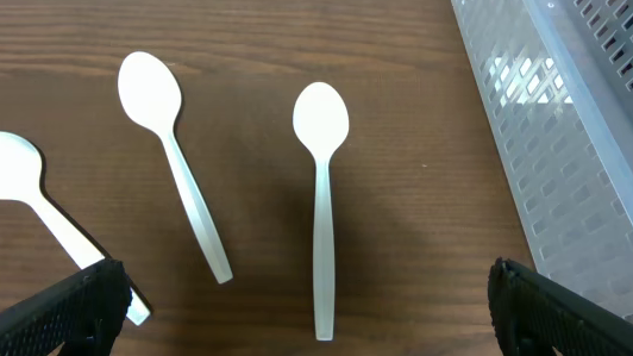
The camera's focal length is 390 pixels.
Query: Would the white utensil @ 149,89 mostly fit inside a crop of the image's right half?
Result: no
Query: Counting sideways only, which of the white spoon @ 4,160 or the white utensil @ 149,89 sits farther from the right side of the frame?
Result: the white spoon
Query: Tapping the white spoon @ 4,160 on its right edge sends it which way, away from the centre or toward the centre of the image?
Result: away from the centre
